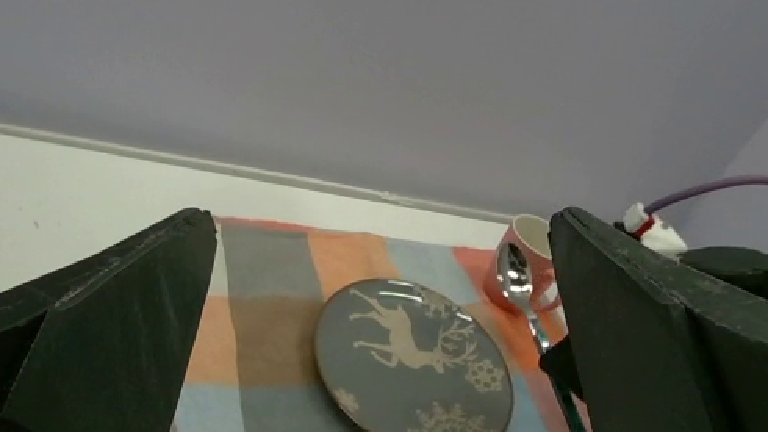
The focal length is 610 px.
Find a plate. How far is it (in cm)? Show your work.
Pixel: (410, 367)
Endpoints: (324, 309), (504, 430)
Size in the image = sqrt((504 - 324)**2 + (430 - 309)**2) = 217 px
True size ~ 20.9 cm
Distance = focal length * true size / size in the image = 610 * 20.9 / 217 = 58.8 cm
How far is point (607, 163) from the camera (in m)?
0.959
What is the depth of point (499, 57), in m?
0.799
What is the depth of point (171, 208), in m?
0.671
